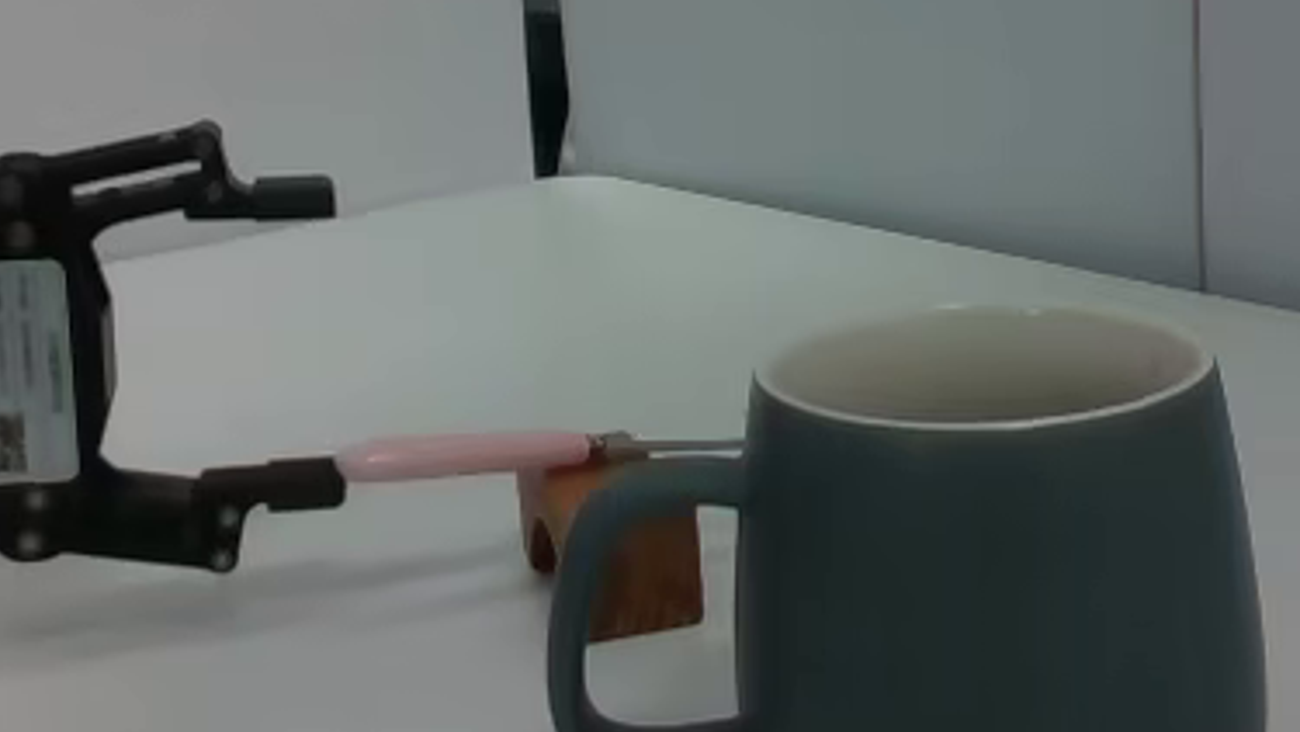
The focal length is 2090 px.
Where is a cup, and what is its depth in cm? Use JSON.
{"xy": [996, 730], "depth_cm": 33.7}
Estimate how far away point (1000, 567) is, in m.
0.331
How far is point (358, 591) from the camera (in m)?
0.519
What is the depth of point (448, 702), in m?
0.451
